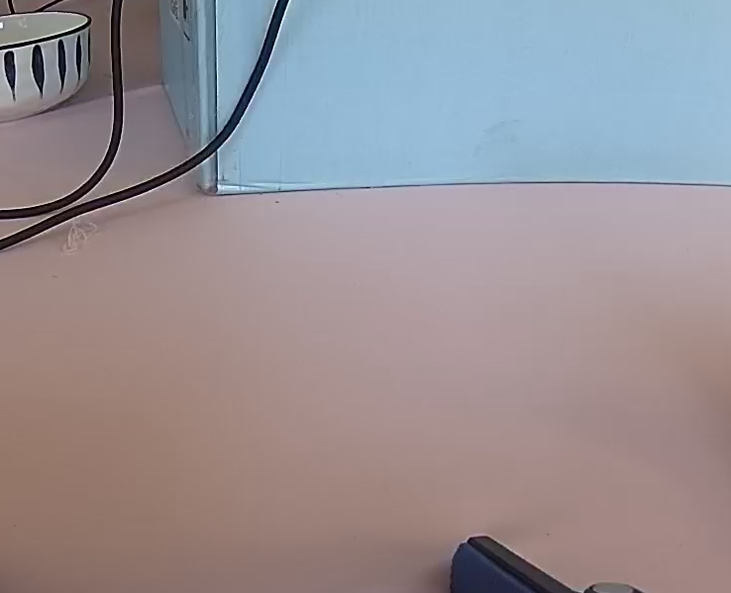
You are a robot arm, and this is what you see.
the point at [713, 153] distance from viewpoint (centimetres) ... 37.6
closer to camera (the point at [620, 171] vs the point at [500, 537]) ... point at [500, 537]
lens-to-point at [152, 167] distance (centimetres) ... 32.6
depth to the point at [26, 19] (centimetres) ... 40.7
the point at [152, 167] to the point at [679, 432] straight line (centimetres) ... 24.6
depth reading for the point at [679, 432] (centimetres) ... 20.4
